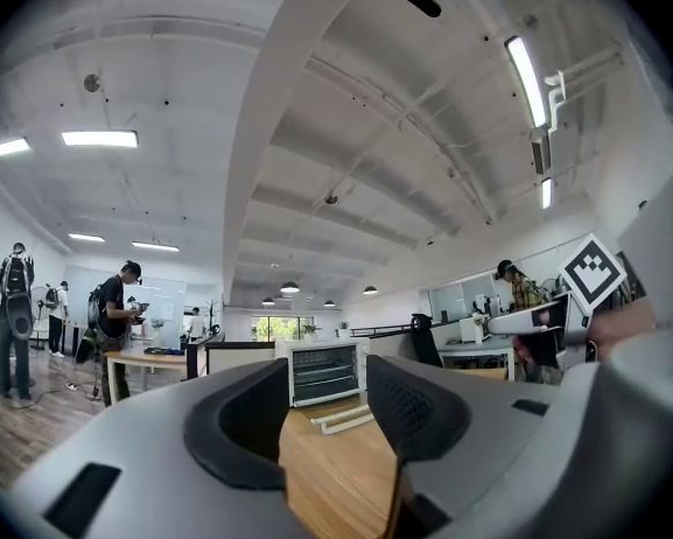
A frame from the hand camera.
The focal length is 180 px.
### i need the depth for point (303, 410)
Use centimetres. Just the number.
56.3

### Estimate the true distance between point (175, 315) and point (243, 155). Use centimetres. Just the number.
454.3

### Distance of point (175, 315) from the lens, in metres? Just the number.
3.324

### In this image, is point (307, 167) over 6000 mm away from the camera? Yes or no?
no

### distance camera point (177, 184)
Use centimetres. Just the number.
241.8

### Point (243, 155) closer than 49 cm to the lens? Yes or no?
no

